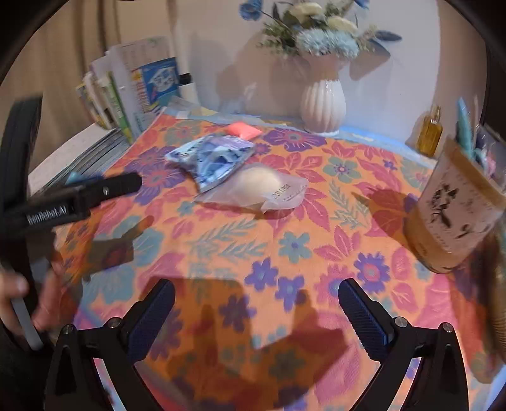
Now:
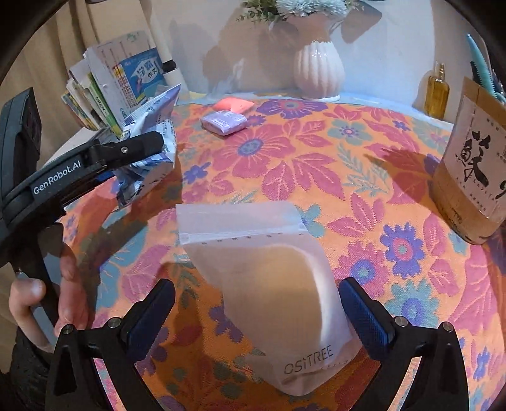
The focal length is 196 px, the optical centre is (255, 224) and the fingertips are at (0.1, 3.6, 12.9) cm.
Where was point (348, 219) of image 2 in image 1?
[330, 247]
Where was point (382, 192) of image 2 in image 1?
[362, 226]
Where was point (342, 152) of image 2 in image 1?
[333, 188]
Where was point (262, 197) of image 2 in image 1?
[262, 222]
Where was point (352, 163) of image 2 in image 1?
[340, 200]
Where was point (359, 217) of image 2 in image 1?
[339, 246]
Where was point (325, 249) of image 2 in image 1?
[310, 268]
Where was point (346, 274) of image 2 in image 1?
[324, 288]
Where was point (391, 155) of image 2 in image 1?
[375, 193]
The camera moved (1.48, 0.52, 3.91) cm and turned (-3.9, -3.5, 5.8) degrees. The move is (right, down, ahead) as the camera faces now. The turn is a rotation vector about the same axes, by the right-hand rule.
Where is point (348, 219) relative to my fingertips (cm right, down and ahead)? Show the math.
Match in image 1: (330, 247)
Lens distortion: small
Without the rotation = (330, 247) rotated by (3.9, 3.5, -5.8) degrees = (345, 226)
Parallax in y = 226 - 219 = 7 px, too small to triangulate
Depth ≈ 13.4 cm
Right of the camera ≈ 6.9 cm
Down from the camera ≈ -0.3 cm
From the fingertips = (right, down, depth) - fingertips = (6.9, -0.3, 13.4) - (0.1, 3.6, 12.9) = (6.8, -3.9, 0.5) cm
Would the fingertips close on that exact spot? no
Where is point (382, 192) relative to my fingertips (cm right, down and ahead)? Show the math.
Match in image 1: (362, 226)
Lens distortion: too large to triangulate
Depth ≈ 14.2 cm
Right of the camera ≈ 11.1 cm
Down from the camera ≈ -2.7 cm
From the fingertips = (right, down, depth) - fingertips = (11.1, -2.7, 14.2) - (0.1, 3.6, 12.9) = (11.0, -6.3, 1.3) cm
Would the fingertips close on that exact spot? no
